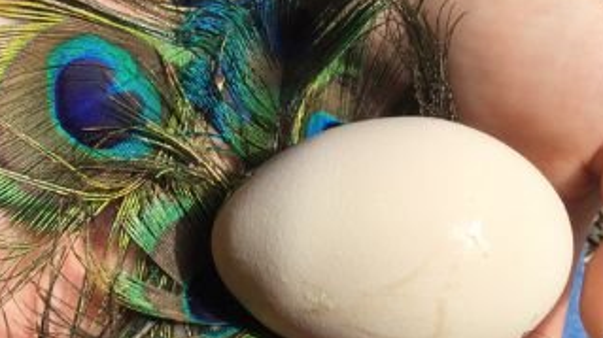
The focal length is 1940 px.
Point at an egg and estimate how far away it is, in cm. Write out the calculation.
Pixel: (397, 246)
Endpoints: (212, 242), (571, 250)
Apparent size = √((571 − 212)² + (250 − 242)²) = 359 px
Actual size ≈ 6.8 cm
Depth = focal length × actual size ÷ apparent size = 1940 × 6.8 ÷ 359 = 36.7 cm
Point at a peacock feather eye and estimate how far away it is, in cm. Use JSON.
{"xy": [65, 121], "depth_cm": 39.9}
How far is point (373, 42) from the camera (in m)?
0.411
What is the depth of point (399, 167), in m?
0.366
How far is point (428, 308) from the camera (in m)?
0.362
